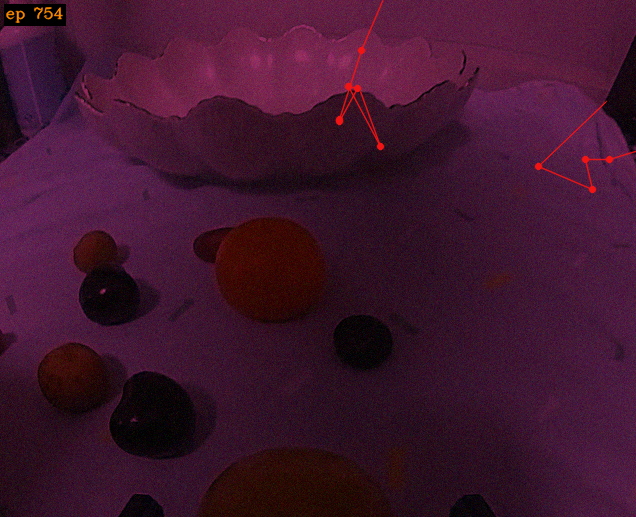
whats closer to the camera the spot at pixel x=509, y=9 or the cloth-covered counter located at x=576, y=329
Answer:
The cloth-covered counter located at x=576, y=329.
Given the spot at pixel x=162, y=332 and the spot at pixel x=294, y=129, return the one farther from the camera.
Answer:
The spot at pixel x=294, y=129.
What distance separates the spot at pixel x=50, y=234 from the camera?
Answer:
26.4 cm.
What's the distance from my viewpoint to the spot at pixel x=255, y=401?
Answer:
16.5 cm.
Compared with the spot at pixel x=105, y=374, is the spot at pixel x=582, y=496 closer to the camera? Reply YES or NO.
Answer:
YES.
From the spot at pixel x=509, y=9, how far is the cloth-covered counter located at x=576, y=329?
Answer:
40.5 cm.
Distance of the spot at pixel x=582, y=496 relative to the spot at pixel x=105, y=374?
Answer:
17.3 cm.
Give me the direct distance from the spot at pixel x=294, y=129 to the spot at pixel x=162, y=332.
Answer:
11.8 cm.
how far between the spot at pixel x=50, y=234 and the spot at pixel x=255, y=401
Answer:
18.4 cm.
